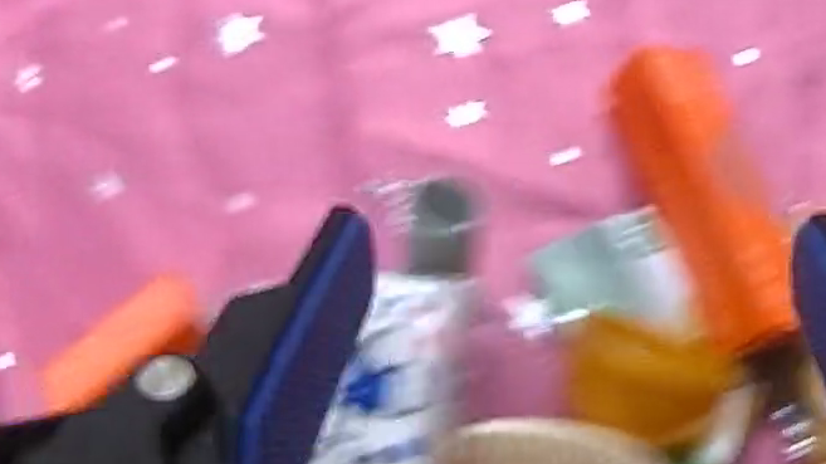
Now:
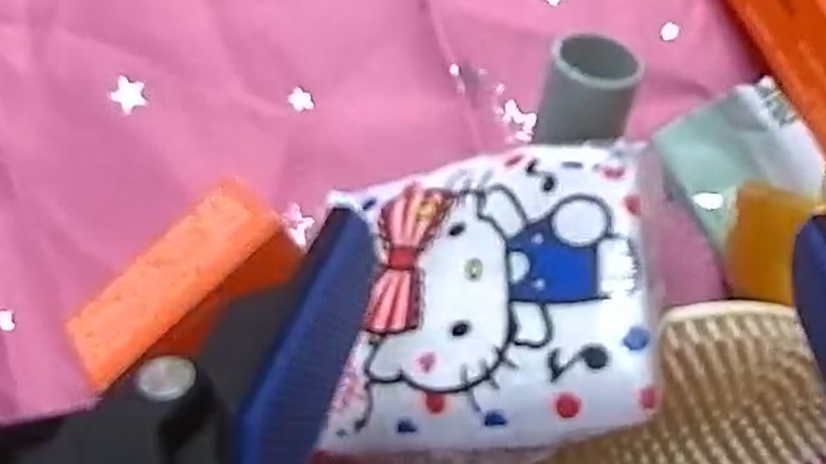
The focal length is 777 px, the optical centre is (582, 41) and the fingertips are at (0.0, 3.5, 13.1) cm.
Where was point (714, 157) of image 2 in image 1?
[581, 279]
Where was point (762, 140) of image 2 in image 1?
[623, 267]
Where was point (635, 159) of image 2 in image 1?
[455, 296]
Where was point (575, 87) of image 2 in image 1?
[413, 234]
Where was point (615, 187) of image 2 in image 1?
[428, 320]
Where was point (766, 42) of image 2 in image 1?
[651, 171]
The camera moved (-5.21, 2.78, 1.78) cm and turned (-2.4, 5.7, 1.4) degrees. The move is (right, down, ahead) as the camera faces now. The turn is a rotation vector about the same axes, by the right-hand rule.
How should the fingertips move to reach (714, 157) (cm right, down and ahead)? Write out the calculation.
Match in image 1: (581, 279)
Lens distortion: small
Corrected for the turn = (581, 279) rotated by (2.4, -5.7, -1.4) degrees = (509, 246)
Parallax in x = 509 - 714 = -205 px
Pixels from centre = 509 - 582 = -73 px
Depth = (focal length * move right - pixels from centre * move ahead) / parallax = (777 * (-5.21) - (-73) * 1.78) / (-205) = (-4048.17 - (-129.94)) / (-205) = -3918.23 / (-205) = 19.1 cm
Right of the camera = (x - centre x) * depth / focal length = (714 - 582) * 19.1 / 777 = 3.2 cm
Down from the camera = (y - centre y) * depth / focal length = (157 - 41) * 19.1 / 777 = 2.9 cm
From the fingertips = (right, down, depth) - fingertips = (3.2, 2.9, 19.1) - (0.0, 3.5, 13.1) = (3.2, -0.6, 6.0) cm
If I closed now, would that point be between the fingertips? no
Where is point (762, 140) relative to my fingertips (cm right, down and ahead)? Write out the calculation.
Match in image 1: (623, 267)
Lens distortion: small
Corrected for the turn = (623, 267) rotated by (2.4, -5.7, -1.4) degrees = (551, 232)
Parallax in x = 551 - 762 = -211 px
Pixels from centre = 551 - 582 = -31 px
Depth = (focal length * move right - pixels from centre * move ahead) / parallax = (777 * (-5.21) - (-31) * 1.78) / (-211) = (-4048.17 - (-55.18)) / (-211) = -3992.99 / (-211) = 18.9 cm
Right of the camera ≈ 4.5 cm
Down from the camera ≈ 2.5 cm
From the fingertips = (right, down, depth) - fingertips = (4.5, 2.5, 18.9) - (0.0, 3.5, 13.1) = (4.5, -1.0, 5.8) cm
If I closed now, would that point be between the fingertips? no
